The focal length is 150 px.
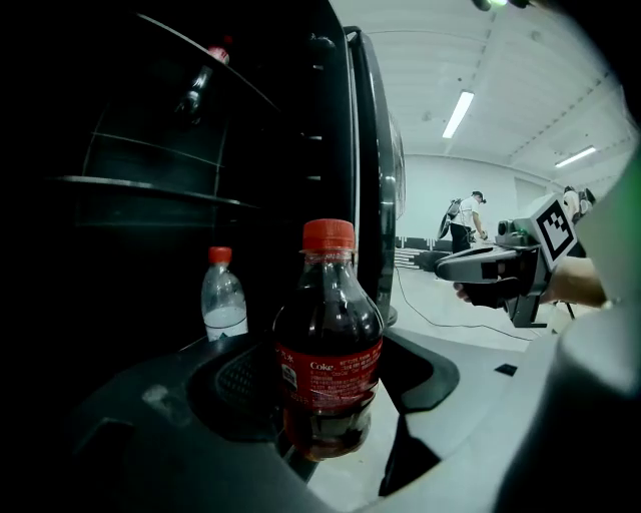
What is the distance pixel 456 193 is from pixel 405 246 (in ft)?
5.72

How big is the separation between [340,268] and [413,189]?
12.588 feet

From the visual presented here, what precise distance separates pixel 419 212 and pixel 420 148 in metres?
1.54

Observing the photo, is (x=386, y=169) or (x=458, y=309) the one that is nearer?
(x=386, y=169)

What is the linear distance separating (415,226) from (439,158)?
178.8cm

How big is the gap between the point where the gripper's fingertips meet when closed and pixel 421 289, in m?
1.80

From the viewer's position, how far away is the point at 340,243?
100 mm

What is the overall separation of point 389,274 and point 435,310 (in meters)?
1.18

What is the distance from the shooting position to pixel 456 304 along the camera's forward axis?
105.9cm

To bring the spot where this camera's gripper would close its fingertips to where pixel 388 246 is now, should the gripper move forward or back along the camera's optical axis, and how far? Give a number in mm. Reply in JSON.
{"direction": "forward", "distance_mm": 108}

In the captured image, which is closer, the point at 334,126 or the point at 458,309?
the point at 334,126

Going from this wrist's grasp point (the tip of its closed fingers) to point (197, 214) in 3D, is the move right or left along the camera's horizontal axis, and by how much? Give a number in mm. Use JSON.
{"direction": "left", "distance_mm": 267}

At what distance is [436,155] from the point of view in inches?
104.17

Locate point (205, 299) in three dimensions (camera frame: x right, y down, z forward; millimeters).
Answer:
(-152, 56, 164)

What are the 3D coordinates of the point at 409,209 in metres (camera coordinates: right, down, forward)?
(1.945, -1.038, 3.060)

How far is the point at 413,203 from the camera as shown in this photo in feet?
9.88

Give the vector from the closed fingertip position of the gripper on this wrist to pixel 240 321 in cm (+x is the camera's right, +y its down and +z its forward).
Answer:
(-12.0, 3.7, 7.5)

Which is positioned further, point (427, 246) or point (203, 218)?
point (427, 246)

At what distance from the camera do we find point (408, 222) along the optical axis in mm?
3103

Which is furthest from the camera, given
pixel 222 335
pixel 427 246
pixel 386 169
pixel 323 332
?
pixel 427 246

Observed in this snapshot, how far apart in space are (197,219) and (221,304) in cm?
21.0

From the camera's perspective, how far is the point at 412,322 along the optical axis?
2.843 ft

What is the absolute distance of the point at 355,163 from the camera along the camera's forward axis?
0.20m

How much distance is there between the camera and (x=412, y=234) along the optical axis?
3.10m

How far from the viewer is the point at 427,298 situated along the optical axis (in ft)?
4.10

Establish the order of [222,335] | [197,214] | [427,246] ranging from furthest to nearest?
[427,246] → [197,214] → [222,335]

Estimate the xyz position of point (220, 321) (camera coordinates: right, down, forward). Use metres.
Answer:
(-0.132, 0.084, 0.166)
